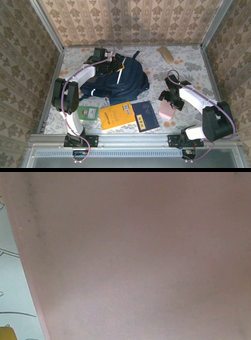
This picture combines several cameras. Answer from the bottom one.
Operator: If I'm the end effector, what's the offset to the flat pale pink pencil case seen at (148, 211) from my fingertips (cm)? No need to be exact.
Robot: right: 0 cm, then up: 5 cm, then forward: 0 cm
